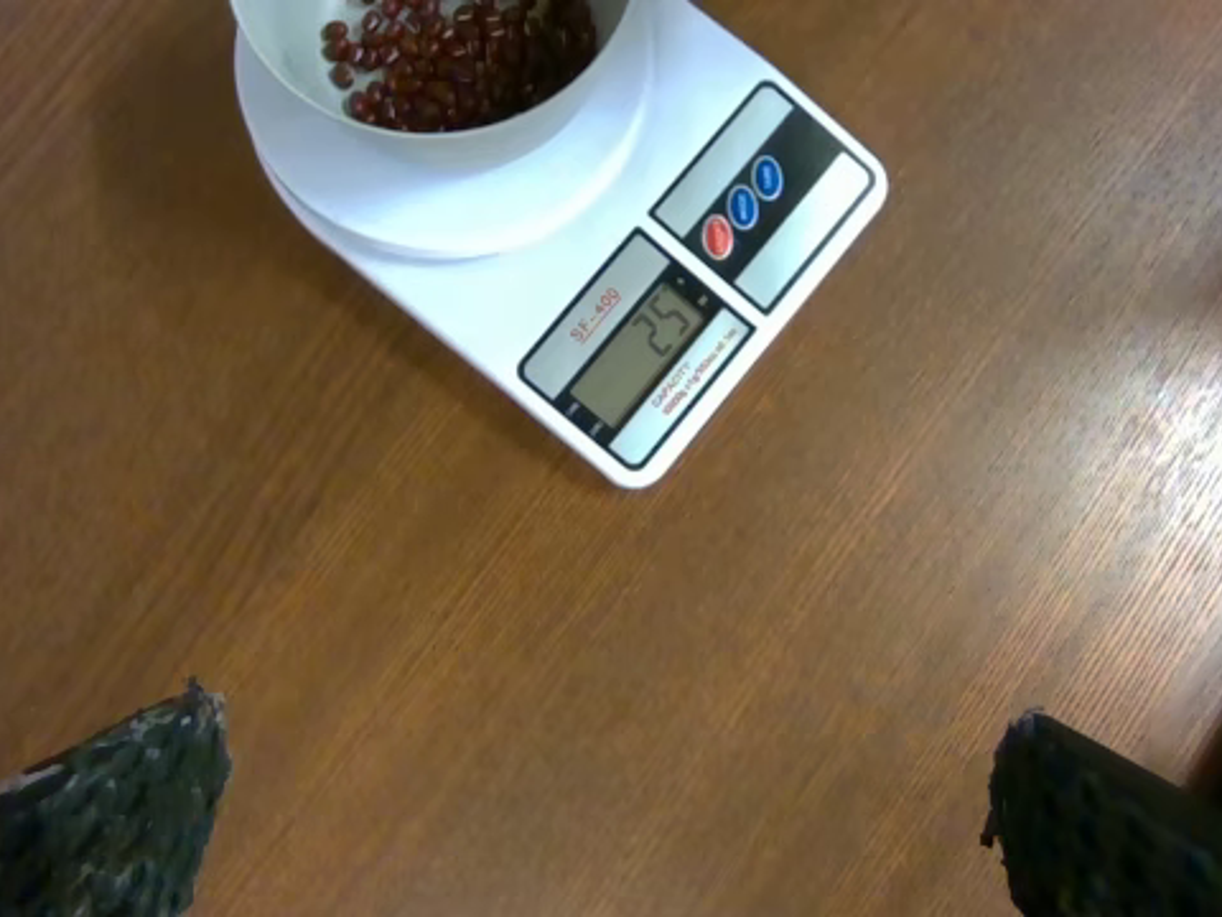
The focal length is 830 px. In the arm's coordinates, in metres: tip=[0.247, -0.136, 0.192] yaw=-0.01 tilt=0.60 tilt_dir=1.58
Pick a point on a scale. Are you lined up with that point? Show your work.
Scale: at (612, 263)
Spot straight below the gripper: (624, 634)
Gap right in the image ≈ -0.006 m
Gap up in the image ≈ 0.129 m
Image right, in the arm's axes = (cos(yaw), sin(yaw)) = (cos(-0.01), sin(-0.01)) = (1.000, -0.010)
Image up, in the arm's axes = (-sin(yaw), cos(yaw)) = (0.010, 1.000)
Move = gap right · image right + gap up · image up = -0.006 · (1.000, -0.010) + 0.129 · (0.010, 1.000) = (-0.005, 0.129) m
New position = tip + move = (0.247, -0.136) + (-0.005, 0.129) = (0.242, -0.007) m
Distance to move = √((-0.005)² + 0.129²) = 0.129 m
Lined up (within 0.02 m)? 0.129 ≥ 0.02, so no
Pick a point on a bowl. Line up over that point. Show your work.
Bowl: at (464, 149)
Spot straight below the gripper: (624, 634)
Gap right in the image ≈ -0.048 m
Gap up in the image ≈ 0.145 m
Image right, in the arm's axes = (cos(yaw), sin(yaw)) = (cos(-0.01), sin(-0.01)) = (1.000, -0.010)
Image up, in the arm's axes = (-sin(yaw), cos(yaw)) = (0.010, 1.000)
Move = gap right · image right + gap up · image up = -0.048 · (1.000, -0.010) + 0.145 · (0.010, 1.000) = (-0.047, 0.145) m
New position = tip + move = (0.247, -0.136) + (-0.047, 0.145) = (0.200, 0.009) m
Distance to move = √((-0.047)² + 0.145²) = 0.152 m
Lined up to begin with (within 0.02 m)? 0.152 ≥ 0.02, so no
